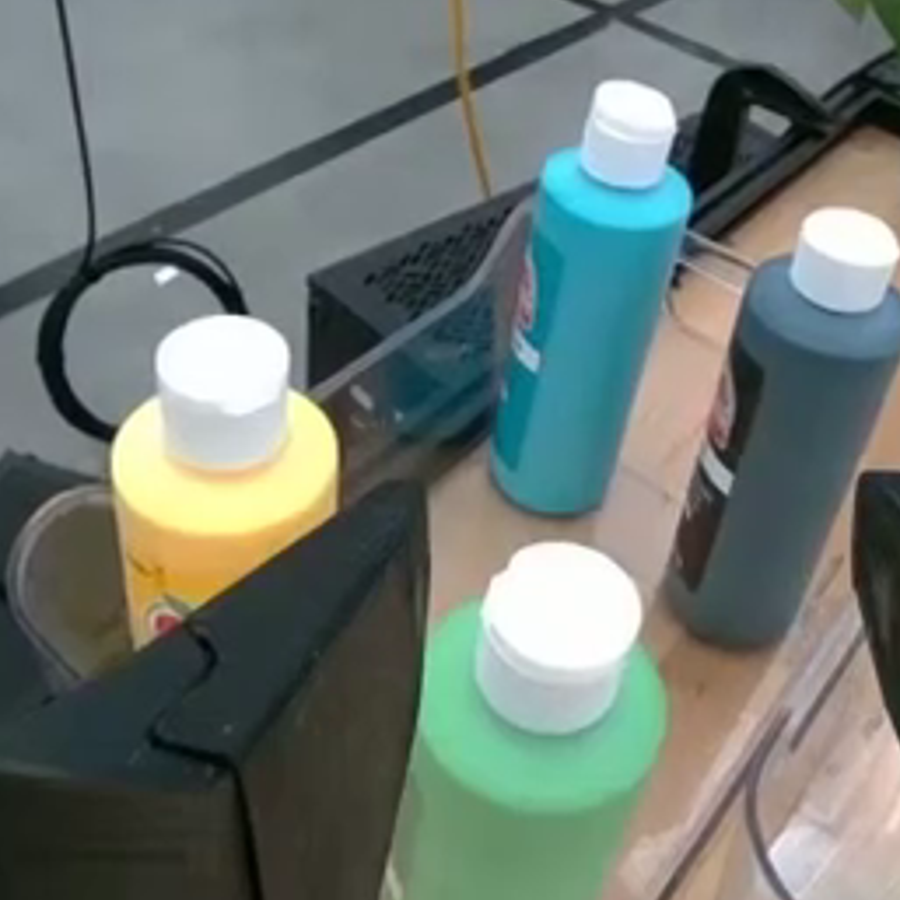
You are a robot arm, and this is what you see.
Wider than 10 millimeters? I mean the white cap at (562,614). yes
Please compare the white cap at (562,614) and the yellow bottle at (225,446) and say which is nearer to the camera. Looking at the white cap at (562,614) and the yellow bottle at (225,446), what sits nearer the lens is the white cap.
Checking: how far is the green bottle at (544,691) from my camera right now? The range from the camera to the green bottle at (544,691) is 198 millimeters.
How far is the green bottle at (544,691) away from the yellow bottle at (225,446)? The yellow bottle at (225,446) lies at a distance from the green bottle at (544,691) of about 86 millimeters.
